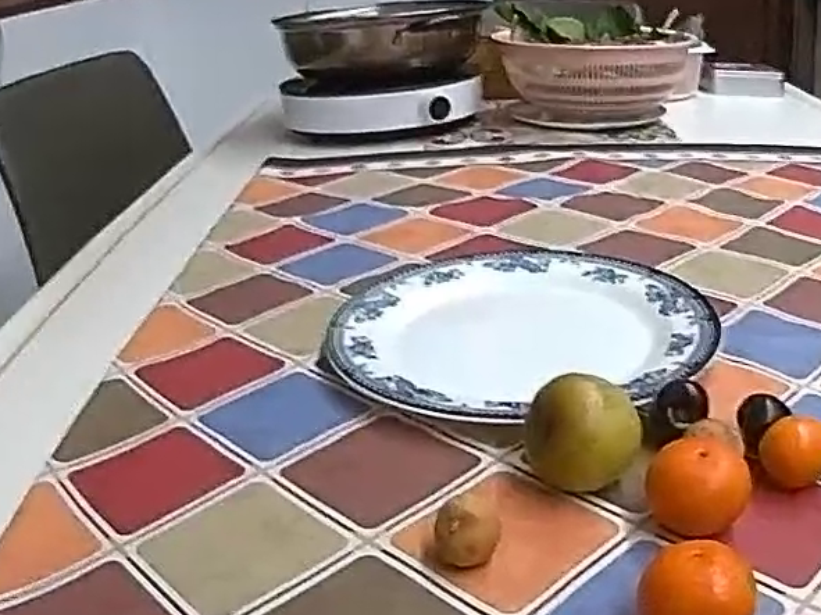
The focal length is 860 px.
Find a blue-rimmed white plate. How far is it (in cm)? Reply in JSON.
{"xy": [470, 335], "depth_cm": 48.7}
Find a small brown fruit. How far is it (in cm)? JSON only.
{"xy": [470, 529], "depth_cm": 31.2}
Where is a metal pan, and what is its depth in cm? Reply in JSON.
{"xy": [385, 40], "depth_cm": 88.6}
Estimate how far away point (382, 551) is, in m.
0.332
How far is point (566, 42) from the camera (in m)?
0.997
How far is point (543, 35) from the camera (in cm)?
100.5
